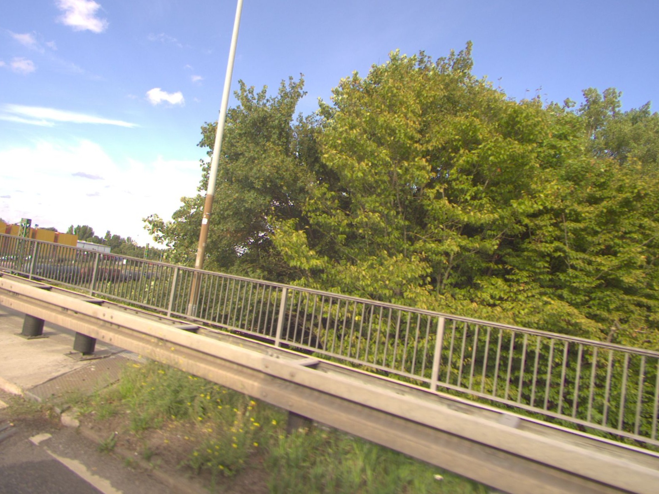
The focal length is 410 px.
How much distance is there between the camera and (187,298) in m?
8.33

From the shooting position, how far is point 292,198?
9.70 meters

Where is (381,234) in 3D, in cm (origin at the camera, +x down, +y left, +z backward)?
(-29, -120, -954)

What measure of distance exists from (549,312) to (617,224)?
2.56m

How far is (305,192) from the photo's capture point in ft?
33.0

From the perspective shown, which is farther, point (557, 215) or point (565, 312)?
point (557, 215)

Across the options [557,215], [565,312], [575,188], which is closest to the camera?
[565,312]

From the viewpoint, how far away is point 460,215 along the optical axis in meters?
7.90

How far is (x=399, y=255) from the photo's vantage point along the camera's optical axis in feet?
28.3

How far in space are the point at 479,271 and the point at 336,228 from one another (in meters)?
3.90

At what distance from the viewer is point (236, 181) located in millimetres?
9340

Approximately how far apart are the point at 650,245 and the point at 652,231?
105 centimetres

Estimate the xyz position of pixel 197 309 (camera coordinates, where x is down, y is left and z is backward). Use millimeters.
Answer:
(1111, 2469, -7456)

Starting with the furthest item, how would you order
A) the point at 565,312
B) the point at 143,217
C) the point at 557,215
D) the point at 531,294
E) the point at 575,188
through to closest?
the point at 143,217 > the point at 557,215 > the point at 575,188 > the point at 531,294 > the point at 565,312

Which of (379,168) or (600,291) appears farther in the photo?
(600,291)

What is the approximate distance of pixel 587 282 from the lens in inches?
388

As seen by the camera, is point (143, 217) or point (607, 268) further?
point (143, 217)

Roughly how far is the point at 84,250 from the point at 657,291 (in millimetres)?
13851

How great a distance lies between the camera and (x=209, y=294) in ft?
27.8

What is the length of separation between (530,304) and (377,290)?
139 inches

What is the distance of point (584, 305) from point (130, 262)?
32.7 ft

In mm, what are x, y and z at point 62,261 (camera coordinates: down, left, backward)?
(325, 6337, -9457)

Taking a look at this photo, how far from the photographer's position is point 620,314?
9035 millimetres
